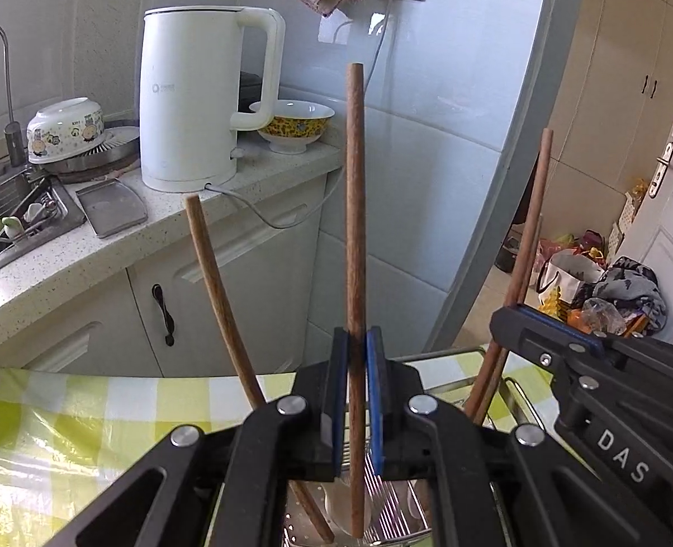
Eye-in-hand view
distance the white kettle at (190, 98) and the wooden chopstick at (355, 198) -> approximately 14.4 in
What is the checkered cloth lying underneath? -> The checkered cloth is under the metal wire rack.
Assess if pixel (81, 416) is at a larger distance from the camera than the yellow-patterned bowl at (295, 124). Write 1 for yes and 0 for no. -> 0
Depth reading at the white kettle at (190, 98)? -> approximately 14.3 in
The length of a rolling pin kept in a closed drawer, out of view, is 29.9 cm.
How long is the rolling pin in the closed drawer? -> The rolling pin is 29.9 cm long.
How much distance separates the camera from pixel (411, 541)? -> approximately 8.3 in
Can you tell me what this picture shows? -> A black two-jawed gripper holds a wooden stick upright over a metal rack in a kitchen, with an electric kettle and bowls on the counter behind.
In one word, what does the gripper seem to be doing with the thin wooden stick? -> Holding
